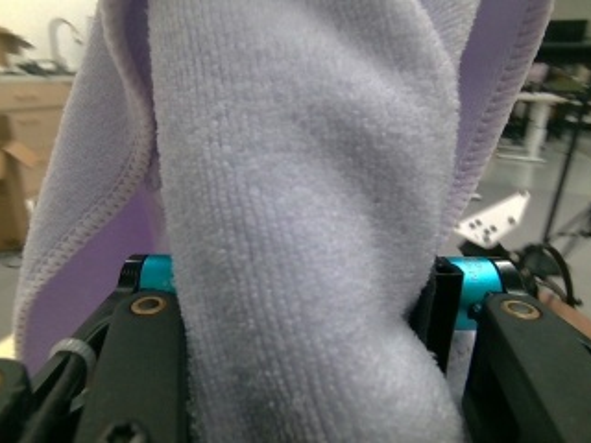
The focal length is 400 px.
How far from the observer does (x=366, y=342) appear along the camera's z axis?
6.3 cm

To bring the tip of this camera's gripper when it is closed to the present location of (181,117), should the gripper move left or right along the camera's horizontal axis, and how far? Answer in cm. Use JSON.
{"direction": "left", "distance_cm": 2.1}

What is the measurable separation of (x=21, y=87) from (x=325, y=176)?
3043 millimetres

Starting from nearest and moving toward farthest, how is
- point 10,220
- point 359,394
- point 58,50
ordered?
point 359,394 < point 10,220 < point 58,50

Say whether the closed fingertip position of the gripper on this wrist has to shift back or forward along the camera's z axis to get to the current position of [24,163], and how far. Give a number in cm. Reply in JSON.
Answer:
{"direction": "forward", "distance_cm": 187.9}

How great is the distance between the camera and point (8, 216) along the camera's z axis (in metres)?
1.936

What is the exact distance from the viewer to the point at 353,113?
2.58 inches

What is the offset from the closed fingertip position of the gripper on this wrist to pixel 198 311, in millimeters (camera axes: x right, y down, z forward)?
(-18, 7, -49)

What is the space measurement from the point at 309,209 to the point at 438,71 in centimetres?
3.5

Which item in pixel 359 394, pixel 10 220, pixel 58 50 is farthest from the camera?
pixel 58 50

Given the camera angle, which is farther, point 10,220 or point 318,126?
point 10,220

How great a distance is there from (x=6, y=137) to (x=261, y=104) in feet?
8.248

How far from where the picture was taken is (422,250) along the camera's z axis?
0.245 ft

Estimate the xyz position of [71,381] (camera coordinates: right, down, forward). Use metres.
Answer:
(-0.035, 0.025, 0.061)

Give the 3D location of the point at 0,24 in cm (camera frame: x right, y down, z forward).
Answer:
(-202.9, -135.6, 261.3)

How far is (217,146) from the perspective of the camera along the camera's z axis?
2.45 inches

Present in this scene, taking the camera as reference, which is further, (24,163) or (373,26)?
(24,163)

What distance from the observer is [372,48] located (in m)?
0.070

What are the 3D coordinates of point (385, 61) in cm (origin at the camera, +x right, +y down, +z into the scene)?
(1.5, -2.8, 7.0)

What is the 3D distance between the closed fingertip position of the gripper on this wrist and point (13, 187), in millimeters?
2333

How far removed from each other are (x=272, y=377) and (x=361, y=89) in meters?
0.048

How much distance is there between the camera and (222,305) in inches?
2.48

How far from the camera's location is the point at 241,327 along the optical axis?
0.062 meters

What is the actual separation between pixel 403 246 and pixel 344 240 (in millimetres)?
13

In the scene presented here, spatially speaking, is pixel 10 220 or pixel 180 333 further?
pixel 10 220

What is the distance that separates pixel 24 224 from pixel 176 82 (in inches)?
96.41

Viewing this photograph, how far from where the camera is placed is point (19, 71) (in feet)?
8.792
